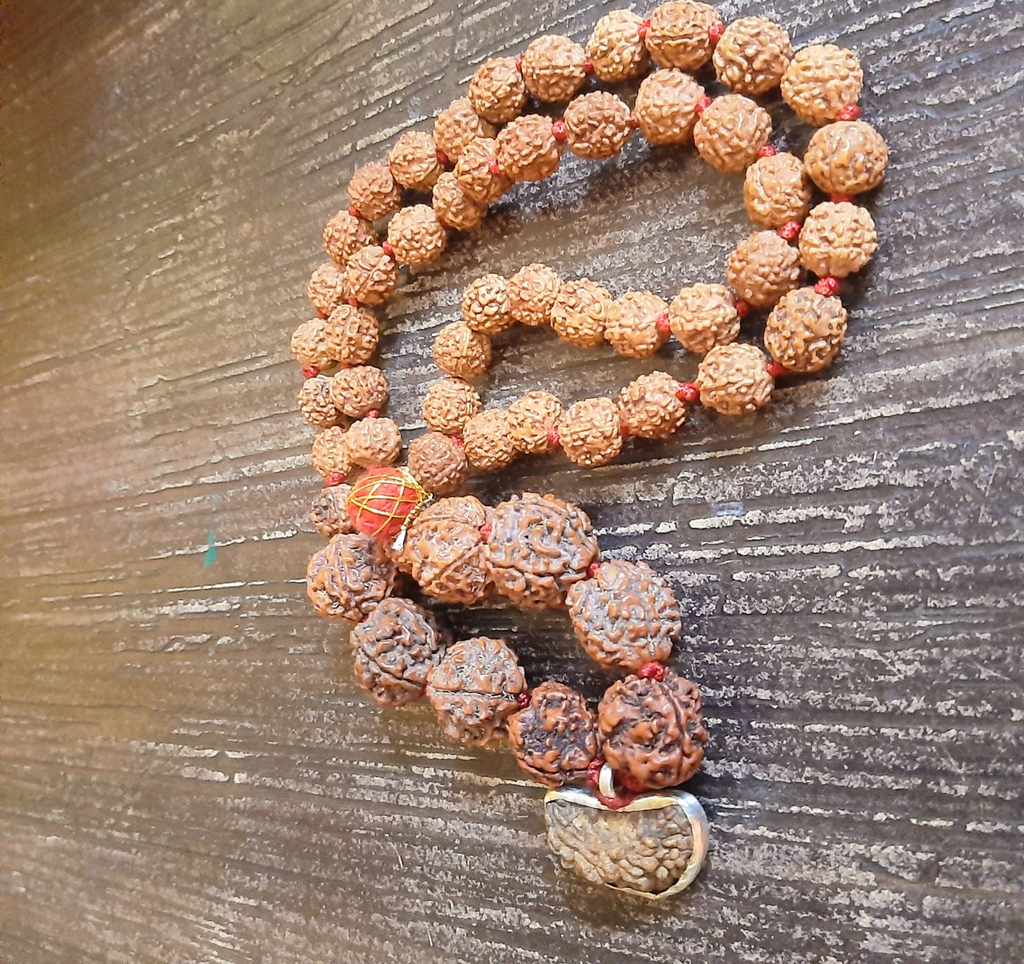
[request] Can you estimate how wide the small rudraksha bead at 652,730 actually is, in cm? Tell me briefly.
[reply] The physical width of the small rudraksha bead at 652,730 comes out to 2.2 centimeters.
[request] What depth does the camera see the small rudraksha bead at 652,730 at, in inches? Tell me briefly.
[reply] The range from the camera to the small rudraksha bead at 652,730 is 9.7 inches.
